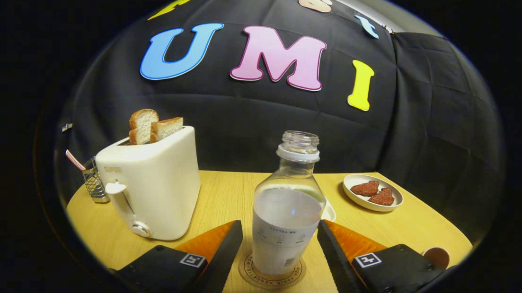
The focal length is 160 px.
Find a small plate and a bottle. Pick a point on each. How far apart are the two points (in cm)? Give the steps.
Small plate: at (369, 204), depth ~ 32.0 cm
Bottle: at (287, 212), depth ~ 10.0 cm
Gap in the image plane ~ 21.9 cm
Depth gap = 32.0 - 10.0 = 22.0 cm
Distance = sqrt(gap in the image plane**2 + depth gap**2) = sqrt(21.9**2 + 22.0**2) = 31.0 cm
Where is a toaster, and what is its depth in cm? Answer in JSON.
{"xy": [154, 189], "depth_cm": 12.5}
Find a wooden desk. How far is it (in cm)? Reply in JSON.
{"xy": [227, 193], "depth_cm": 32.5}
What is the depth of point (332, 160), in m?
0.68
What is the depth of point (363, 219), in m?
0.29
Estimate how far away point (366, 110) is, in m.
0.66
